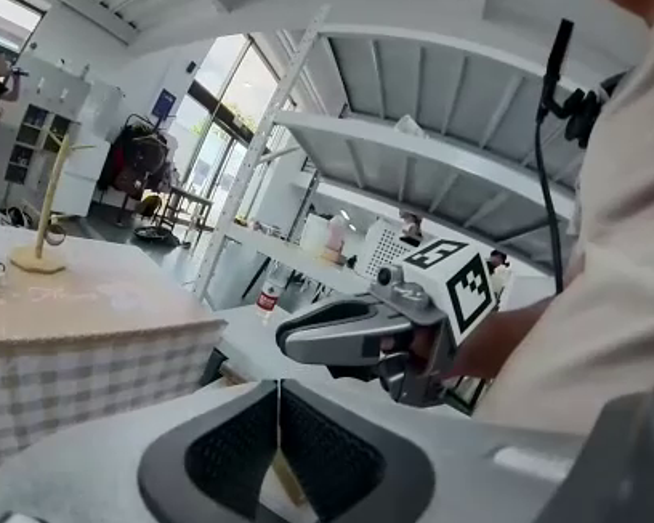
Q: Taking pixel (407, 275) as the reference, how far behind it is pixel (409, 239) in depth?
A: 641mm
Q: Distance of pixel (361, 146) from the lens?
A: 810mm
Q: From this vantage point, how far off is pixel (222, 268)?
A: 3108mm
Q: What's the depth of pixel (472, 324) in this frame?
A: 211mm
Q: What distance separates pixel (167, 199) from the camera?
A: 3455mm
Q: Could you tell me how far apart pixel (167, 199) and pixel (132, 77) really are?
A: 1982mm
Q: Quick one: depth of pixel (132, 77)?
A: 2166mm
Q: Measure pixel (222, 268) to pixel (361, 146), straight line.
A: 2821mm
